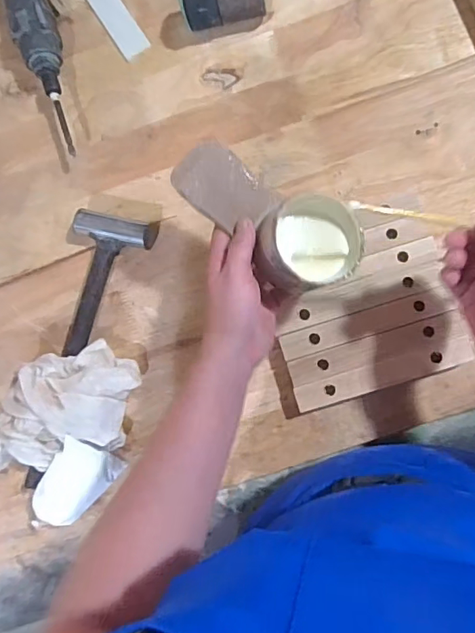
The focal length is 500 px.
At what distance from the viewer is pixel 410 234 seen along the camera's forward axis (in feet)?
1.604

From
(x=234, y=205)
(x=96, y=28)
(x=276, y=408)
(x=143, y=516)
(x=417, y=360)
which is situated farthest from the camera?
(x=96, y=28)

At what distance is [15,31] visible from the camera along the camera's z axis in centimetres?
55.4

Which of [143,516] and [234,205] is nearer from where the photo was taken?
[143,516]

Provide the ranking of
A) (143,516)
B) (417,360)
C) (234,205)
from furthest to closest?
(417,360) > (234,205) > (143,516)

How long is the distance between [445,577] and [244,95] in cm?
49.3

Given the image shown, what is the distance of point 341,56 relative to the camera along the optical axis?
52.8 cm

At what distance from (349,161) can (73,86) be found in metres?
0.341

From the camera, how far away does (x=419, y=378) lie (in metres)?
0.485

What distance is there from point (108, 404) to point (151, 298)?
11.7cm

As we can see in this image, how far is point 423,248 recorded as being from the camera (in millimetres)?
486

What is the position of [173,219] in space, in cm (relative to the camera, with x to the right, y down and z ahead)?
(-7.1, -11.3, 56.4)

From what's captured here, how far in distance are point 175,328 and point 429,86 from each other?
0.385m

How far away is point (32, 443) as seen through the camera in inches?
21.31

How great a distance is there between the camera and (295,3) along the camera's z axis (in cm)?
53.9

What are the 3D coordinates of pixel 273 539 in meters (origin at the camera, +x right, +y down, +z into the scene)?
(0.020, 0.115, 0.276)

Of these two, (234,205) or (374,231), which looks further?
(374,231)

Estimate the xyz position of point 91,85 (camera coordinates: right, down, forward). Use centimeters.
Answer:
(-17.2, -27.7, 58.6)

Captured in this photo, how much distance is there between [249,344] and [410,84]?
349 millimetres

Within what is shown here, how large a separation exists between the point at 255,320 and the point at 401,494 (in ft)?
0.552

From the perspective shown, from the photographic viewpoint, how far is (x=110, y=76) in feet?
1.913

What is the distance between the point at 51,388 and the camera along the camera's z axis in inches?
20.75

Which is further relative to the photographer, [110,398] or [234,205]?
[110,398]
